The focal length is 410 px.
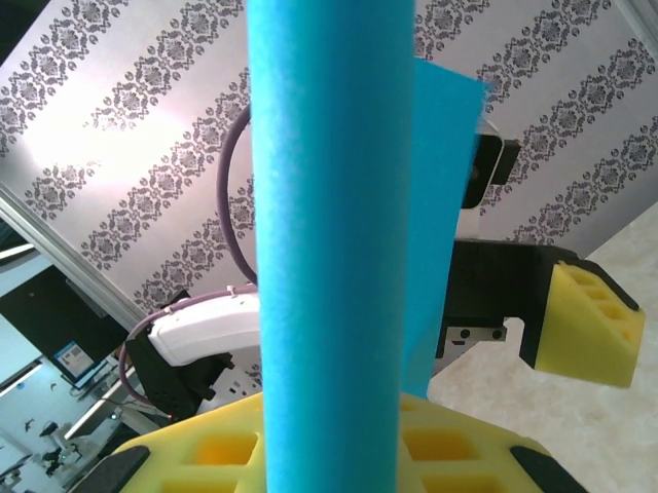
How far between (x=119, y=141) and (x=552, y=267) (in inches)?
29.34

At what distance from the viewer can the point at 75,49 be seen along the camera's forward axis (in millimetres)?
691

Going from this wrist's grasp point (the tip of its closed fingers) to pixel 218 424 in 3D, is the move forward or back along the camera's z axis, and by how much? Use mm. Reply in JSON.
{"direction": "back", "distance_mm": 22}

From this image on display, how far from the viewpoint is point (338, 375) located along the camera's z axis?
0.153ft

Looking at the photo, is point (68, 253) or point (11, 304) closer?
point (68, 253)

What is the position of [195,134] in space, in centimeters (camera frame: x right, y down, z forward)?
(-23.8, -20.8, 71.7)

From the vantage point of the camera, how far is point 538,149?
72.4 centimetres

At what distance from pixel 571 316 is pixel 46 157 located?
33.84 inches

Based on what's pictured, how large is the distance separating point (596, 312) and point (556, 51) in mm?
687

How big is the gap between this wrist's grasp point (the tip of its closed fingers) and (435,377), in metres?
0.720

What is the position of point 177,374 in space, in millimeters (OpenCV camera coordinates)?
(-175, 143, 464)

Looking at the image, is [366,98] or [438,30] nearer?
[366,98]

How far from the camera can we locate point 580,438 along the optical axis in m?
0.470

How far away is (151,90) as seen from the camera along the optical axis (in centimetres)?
70.3

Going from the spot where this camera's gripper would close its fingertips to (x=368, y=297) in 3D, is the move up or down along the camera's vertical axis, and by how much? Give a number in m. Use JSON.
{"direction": "up", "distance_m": 0.030}

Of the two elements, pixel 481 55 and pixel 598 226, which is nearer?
pixel 481 55

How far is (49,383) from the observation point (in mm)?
2627

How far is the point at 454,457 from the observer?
68 mm

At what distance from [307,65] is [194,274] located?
0.783 m

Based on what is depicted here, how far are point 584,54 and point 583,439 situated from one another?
61.4cm

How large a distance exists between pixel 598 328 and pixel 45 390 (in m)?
3.250

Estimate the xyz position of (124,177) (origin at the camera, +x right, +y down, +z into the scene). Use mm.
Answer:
(-375, -135, 737)

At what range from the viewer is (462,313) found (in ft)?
0.723

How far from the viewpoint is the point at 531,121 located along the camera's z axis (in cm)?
71.3

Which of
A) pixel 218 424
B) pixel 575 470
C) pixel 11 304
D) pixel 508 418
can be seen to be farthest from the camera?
pixel 11 304

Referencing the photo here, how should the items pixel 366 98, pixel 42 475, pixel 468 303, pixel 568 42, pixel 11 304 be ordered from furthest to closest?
pixel 42 475, pixel 11 304, pixel 568 42, pixel 468 303, pixel 366 98

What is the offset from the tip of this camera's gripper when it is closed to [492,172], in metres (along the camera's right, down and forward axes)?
(0.078, -0.073, 0.100)
